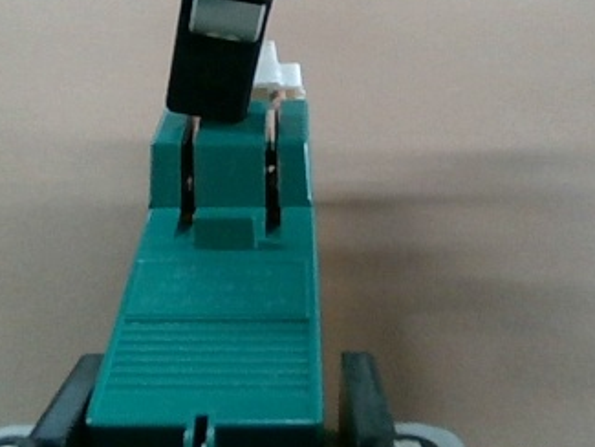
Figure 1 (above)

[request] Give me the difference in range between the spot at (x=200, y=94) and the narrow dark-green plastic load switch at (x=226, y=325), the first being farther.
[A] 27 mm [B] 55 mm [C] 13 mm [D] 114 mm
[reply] A
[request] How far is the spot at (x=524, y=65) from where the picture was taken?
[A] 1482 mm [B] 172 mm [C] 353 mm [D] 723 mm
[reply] C
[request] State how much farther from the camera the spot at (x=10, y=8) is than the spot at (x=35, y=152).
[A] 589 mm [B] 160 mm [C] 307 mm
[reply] B
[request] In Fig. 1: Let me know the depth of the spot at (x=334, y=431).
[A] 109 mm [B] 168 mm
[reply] B
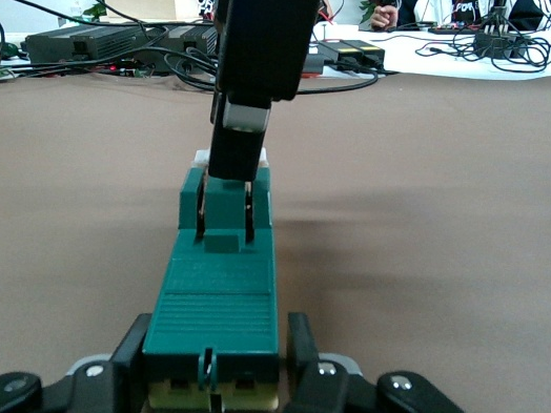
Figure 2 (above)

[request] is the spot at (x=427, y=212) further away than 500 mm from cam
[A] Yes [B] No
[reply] B
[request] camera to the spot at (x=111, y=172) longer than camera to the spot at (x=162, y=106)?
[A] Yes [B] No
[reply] B
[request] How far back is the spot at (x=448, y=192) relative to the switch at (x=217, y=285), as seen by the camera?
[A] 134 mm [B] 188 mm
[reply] A
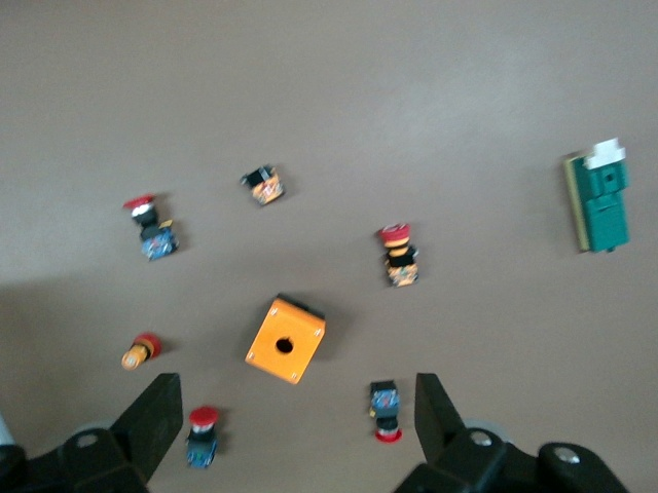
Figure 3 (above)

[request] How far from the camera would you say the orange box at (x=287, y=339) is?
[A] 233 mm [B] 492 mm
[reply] B
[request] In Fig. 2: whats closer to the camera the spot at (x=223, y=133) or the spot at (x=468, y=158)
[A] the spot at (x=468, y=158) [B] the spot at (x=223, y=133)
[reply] B
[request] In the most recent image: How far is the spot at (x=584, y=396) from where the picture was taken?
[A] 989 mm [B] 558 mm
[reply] B
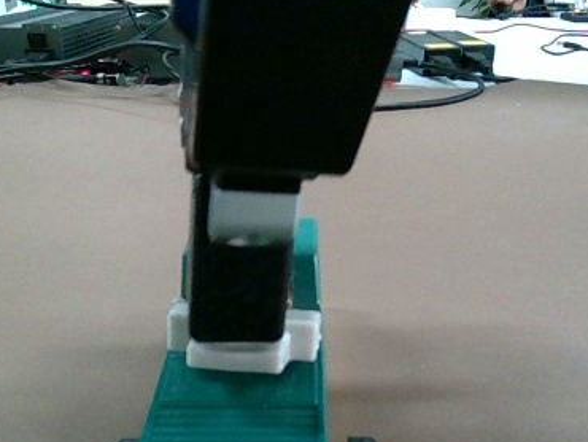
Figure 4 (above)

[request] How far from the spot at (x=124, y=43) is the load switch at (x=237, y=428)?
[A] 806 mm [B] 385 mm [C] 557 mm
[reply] C
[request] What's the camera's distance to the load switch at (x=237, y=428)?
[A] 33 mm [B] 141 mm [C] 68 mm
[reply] B
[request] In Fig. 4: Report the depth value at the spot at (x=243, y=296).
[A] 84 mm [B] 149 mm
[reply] B
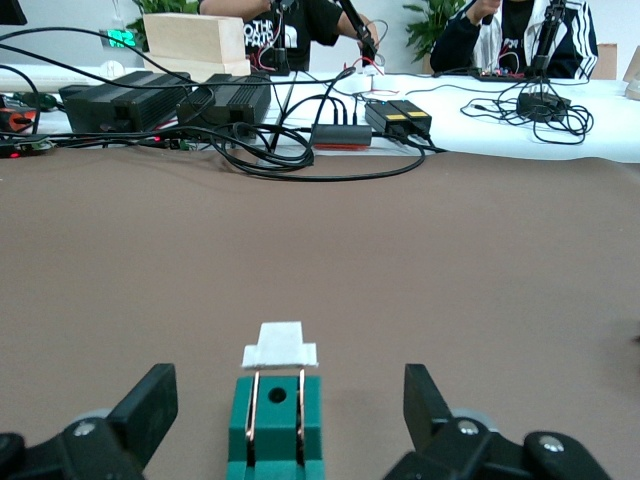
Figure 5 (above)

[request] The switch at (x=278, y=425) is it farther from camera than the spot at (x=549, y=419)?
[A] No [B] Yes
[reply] A
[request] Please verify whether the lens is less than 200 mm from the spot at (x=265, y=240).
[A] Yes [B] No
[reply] B
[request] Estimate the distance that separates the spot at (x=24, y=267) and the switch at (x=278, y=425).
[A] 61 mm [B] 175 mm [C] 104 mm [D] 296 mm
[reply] D
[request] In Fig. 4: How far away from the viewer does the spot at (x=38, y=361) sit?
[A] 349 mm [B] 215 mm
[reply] B
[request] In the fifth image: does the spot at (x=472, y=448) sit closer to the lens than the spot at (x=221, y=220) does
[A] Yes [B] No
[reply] A
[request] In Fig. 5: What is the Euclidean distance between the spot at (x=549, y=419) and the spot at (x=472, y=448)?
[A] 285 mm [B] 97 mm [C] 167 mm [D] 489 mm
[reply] C
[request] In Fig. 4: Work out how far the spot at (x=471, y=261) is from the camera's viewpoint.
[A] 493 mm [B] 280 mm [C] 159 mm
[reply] B
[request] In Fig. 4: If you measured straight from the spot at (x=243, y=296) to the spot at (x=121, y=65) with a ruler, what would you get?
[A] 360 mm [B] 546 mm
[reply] B
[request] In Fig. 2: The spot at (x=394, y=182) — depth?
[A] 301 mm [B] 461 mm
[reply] A
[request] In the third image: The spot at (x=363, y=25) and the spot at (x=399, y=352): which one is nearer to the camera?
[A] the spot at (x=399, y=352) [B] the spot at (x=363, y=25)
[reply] B
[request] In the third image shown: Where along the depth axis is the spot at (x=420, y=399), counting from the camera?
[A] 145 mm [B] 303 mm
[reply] A
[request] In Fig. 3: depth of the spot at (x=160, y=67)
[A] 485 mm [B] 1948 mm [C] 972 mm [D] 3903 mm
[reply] A
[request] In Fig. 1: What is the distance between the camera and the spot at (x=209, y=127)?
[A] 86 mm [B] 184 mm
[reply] B
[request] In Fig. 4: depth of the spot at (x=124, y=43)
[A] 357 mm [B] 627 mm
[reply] B
